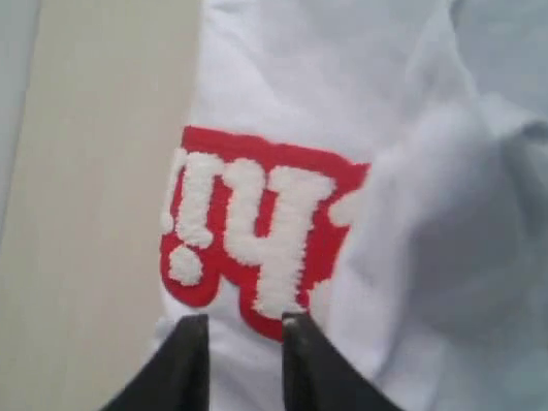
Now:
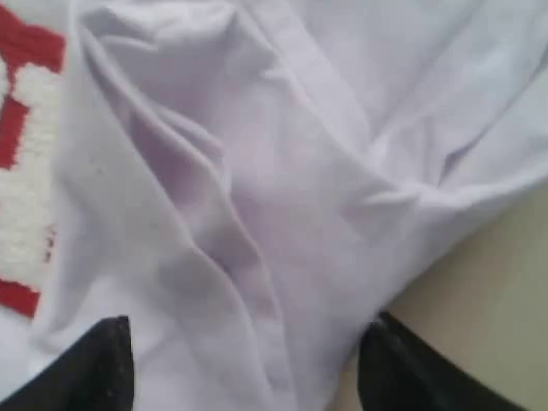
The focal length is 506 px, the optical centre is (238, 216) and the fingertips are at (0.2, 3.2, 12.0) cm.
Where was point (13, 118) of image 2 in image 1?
[268, 201]
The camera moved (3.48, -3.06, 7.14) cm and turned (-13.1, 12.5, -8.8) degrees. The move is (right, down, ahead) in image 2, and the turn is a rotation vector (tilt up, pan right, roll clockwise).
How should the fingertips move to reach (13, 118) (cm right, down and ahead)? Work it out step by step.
Match in image 1: (268, 201)
Lens distortion: small
Without the rotation = (268, 201) rotated by (13.1, -12.5, 8.8) degrees = (167, 78)
Shift in x = 167 - 13 = 154 px
Pixels from centre = 167 - 238 = -71 px
Depth = (focal length × move right - pixels from centre × move ahead) / shift = (506 × 3.48 - (-71) × 7.14) / 154 = (1760.88 - (-506.94)) / 154 = 2267.82 / 154 = 14.7 cm
Right of the camera = (x - centre x) × depth / focal length = (13 - 238) × 14.7 / 506 = -6.5 cm
Down from the camera = (y - centre y) × depth / focal length = (118 - 216) × 14.7 / 506 = -2.8 cm
From the fingertips = (right, down, depth) - fingertips = (-6.5, -2.8, 14.7) - (0.2, 3.2, 12.0) = (-6.7, -6.0, 2.7) cm
Is that point where the fingertips would close? no
